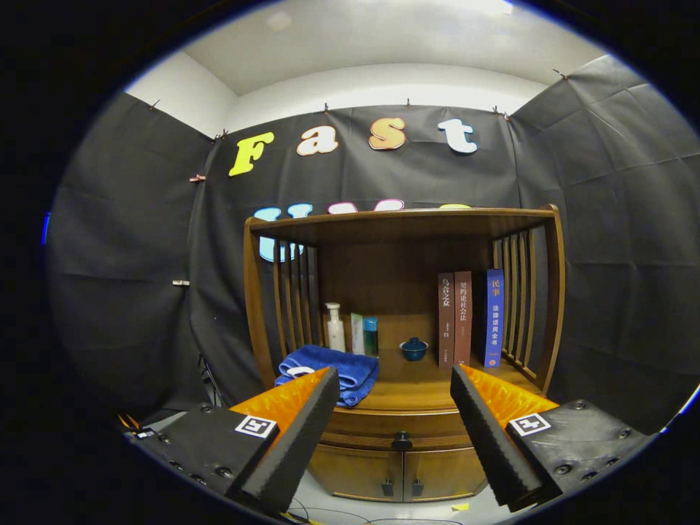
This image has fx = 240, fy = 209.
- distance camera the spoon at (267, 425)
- I can't spot any spoon.
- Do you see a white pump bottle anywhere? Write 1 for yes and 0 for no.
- 1
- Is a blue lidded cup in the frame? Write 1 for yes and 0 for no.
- 1
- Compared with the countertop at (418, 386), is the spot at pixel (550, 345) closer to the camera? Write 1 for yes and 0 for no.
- 1
